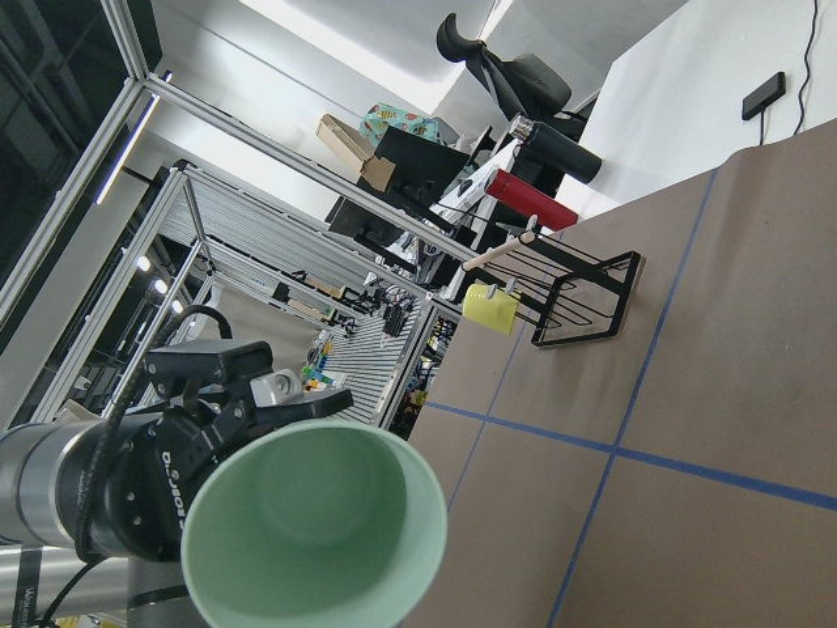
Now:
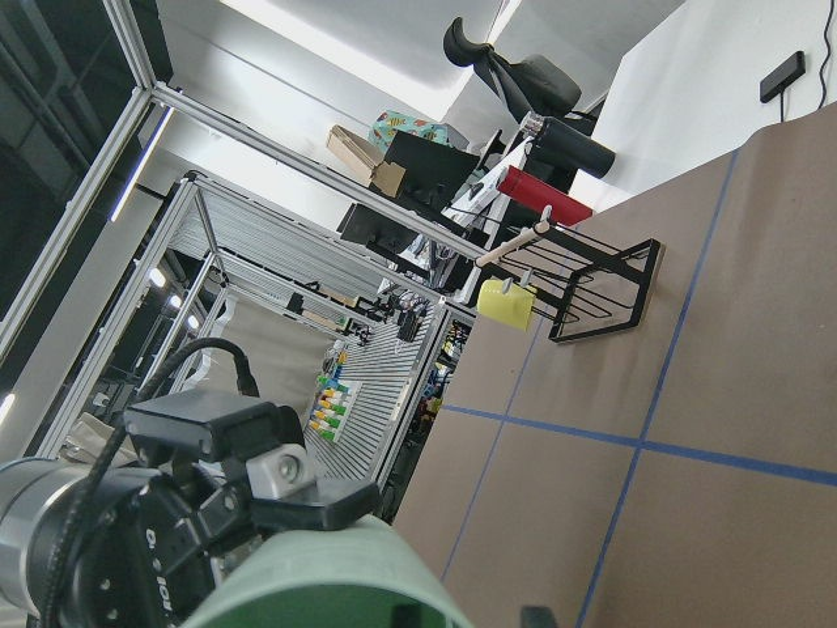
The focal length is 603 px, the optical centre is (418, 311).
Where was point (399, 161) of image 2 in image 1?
[389, 156]
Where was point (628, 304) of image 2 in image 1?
[608, 313]
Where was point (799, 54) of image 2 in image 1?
[780, 75]
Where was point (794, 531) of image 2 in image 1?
[752, 540]
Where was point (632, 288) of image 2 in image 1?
[612, 298]
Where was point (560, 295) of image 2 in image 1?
[543, 300]
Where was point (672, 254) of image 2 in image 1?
[652, 267]
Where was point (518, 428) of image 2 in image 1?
[499, 428]
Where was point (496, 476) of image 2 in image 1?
[476, 475]
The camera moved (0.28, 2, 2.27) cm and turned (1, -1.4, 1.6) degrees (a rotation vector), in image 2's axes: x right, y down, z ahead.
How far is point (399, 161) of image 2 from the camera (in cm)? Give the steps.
Match in image 1: (389, 156)
Lens distortion: small
Without the rotation = (389, 156) rotated by (-1, 1.4, -1.6) degrees = (400, 168)
Shift in y = 168 - 161 = 7 px, too small to triangulate
Depth ≈ 222.9 cm
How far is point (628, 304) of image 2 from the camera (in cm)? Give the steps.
Match in image 1: (608, 313)
Lens distortion: small
Without the rotation = (608, 313) rotated by (-1, 1.4, -1.6) degrees = (624, 318)
Shift in y = 318 - 304 = 14 px
Pixels from centre = 318 - 311 = 7 px
Depth = (focal length × move down - pixels from centre × move ahead) / shift = (603 × 2 - 7 × 2.27) / 14 = (1206 - 15.89) / 14 = 1190.11 / 14 = 85.0 cm
